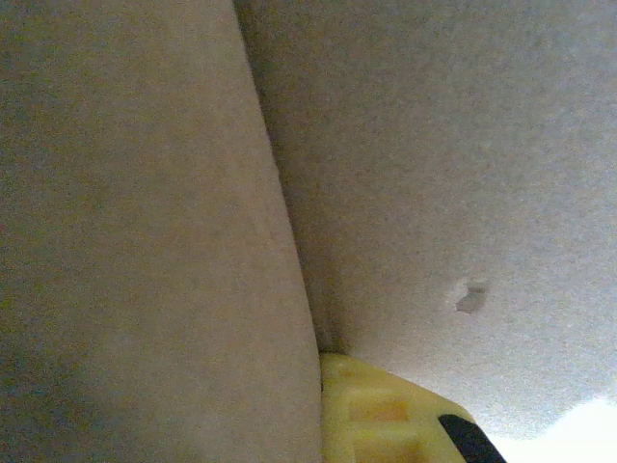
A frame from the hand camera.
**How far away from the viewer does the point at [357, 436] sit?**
roughly 2.3in

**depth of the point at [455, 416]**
roughly 2.5in

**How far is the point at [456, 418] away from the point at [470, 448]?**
roughly 0.3in

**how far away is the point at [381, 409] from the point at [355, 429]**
roughly 0.5in

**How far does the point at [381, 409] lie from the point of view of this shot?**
roughly 2.8in

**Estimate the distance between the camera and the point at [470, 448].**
roughly 2.1in

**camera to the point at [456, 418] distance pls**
roughly 2.4in

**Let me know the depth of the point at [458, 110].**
roughly 2.1in

